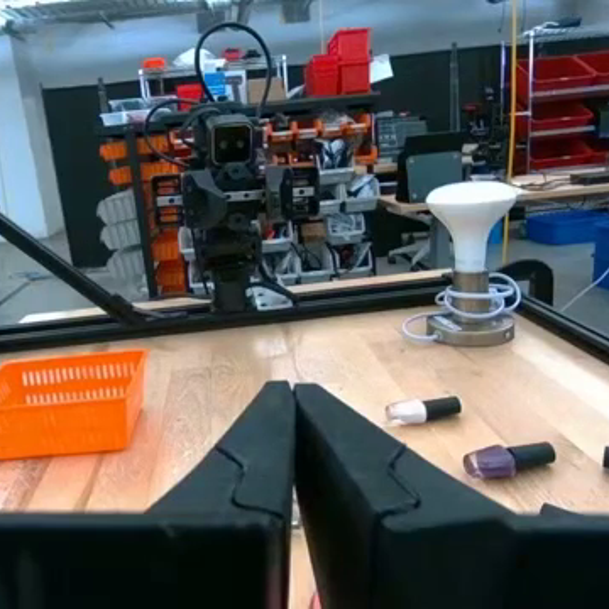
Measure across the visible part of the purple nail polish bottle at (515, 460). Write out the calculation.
Real size ≈ 6.3 cm
Edge pixels: (464, 463), (553, 459)
Size in the image = √((553 − 464)² + (463 − 459)²) = 89 px
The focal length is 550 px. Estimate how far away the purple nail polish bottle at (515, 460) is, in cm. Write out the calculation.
Distance from the camera = focal length × real size ÷ size in the image = 550 × 6.3 ÷ 89 = 38.9 cm
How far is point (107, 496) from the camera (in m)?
0.416
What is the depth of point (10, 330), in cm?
79.4
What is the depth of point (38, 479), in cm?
44.9
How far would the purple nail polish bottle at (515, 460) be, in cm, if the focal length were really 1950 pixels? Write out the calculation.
Distance from the camera = focal length × real size ÷ size in the image = 1950 × 6.3 ÷ 89 = 138.0 cm
